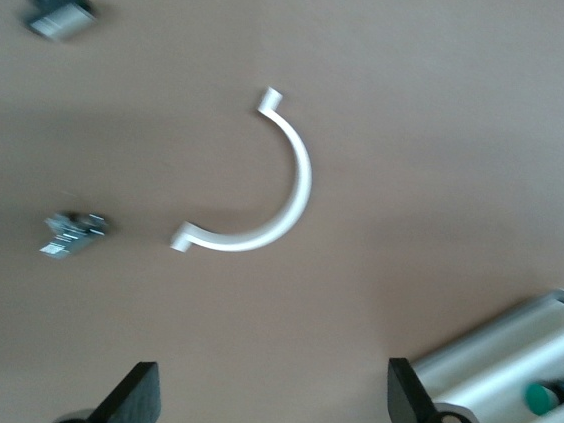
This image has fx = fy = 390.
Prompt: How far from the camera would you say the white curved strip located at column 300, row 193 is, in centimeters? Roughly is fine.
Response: The white curved strip located at column 300, row 193 sits about 42 cm away.

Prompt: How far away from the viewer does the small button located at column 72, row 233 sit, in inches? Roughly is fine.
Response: The camera is 16 in from the small button located at column 72, row 233.

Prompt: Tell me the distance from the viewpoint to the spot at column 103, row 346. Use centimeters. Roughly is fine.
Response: 47 cm from the camera.

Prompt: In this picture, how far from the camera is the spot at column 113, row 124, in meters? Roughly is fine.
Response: Estimated at 0.39 m.

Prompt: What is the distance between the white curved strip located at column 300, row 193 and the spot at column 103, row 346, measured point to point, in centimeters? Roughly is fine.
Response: About 30 cm, straight-line.

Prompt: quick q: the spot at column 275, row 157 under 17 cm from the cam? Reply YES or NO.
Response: NO

